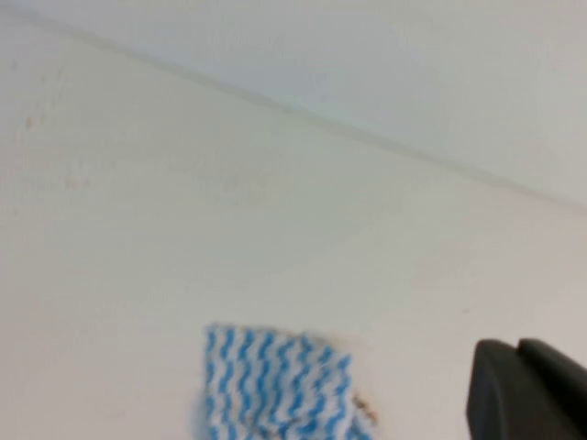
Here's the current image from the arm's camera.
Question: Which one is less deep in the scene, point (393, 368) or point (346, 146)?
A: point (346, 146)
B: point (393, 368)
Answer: B

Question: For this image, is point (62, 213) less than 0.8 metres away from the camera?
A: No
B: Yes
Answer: B

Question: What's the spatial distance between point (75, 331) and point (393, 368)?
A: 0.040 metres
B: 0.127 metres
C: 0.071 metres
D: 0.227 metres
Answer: D

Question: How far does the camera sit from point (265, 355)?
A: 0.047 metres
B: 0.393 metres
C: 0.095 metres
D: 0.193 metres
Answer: B

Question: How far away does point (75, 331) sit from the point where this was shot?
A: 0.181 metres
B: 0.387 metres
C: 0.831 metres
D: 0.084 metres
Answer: B

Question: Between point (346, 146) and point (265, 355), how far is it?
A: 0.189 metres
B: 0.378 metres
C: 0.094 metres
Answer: A

